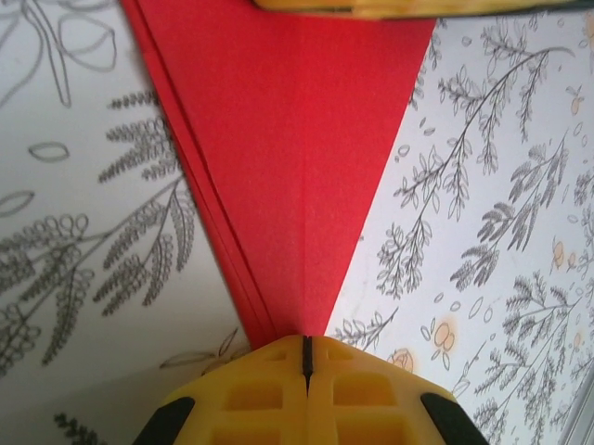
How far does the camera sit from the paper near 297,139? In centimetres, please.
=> About 8.9 cm
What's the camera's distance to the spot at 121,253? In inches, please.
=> About 2.7 in
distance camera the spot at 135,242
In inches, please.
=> About 2.8 in
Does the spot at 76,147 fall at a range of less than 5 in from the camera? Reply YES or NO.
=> YES
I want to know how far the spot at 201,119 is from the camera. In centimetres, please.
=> About 7.5 cm
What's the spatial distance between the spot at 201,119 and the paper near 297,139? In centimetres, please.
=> About 2.4 cm
